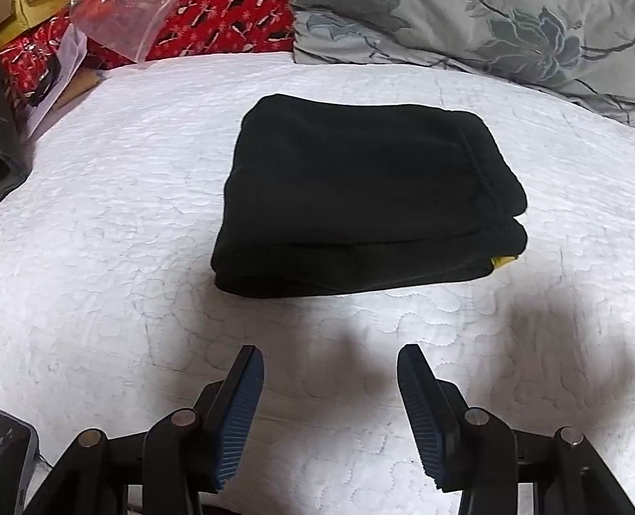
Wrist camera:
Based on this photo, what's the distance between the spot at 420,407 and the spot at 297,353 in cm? 11.1 cm
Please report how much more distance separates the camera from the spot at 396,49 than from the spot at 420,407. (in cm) 32.5 cm
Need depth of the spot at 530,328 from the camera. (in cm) 18.6 cm
